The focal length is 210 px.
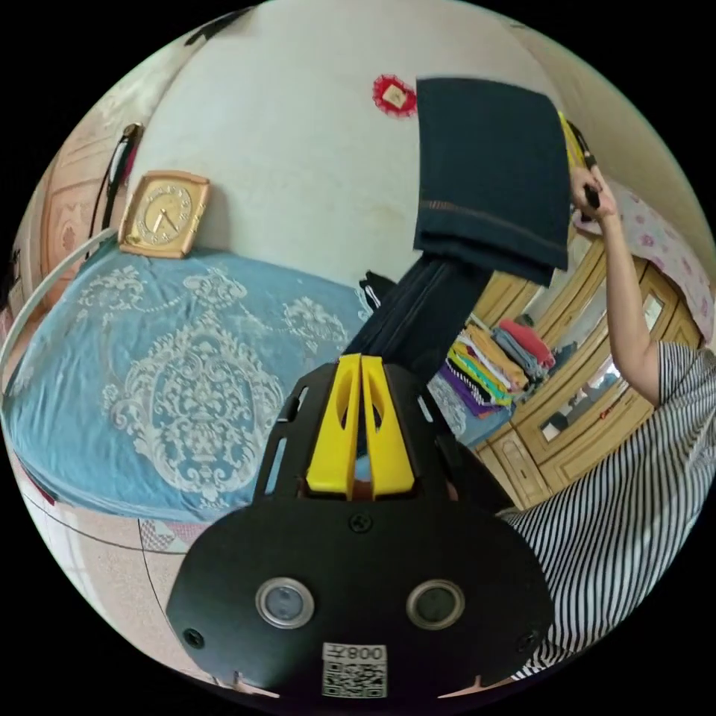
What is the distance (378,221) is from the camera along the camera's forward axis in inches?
44.85

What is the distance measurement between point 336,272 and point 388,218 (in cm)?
48.9

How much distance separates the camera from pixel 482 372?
1014mm

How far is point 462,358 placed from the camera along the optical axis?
1.106 m

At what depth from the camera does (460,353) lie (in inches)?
43.98

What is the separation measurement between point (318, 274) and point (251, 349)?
2.769 feet

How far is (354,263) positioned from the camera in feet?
4.290

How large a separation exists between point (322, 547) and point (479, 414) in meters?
1.176

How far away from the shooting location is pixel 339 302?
116.8 centimetres

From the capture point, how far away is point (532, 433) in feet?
4.855

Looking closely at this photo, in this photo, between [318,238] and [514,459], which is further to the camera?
[514,459]

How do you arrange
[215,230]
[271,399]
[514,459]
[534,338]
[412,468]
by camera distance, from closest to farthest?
1. [412,468]
2. [271,399]
3. [215,230]
4. [534,338]
5. [514,459]

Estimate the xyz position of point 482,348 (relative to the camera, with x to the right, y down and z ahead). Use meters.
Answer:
(0.650, -0.081, 1.019)

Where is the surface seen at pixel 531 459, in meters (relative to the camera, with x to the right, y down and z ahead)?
(1.578, 0.888, 1.447)

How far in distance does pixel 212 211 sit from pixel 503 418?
7.338ft

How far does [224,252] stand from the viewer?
3.079 ft

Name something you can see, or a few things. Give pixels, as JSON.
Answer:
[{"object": "blue patterned bedspread", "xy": [149, 388]}, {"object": "gold clock", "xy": [162, 214]}]

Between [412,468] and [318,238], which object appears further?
[318,238]
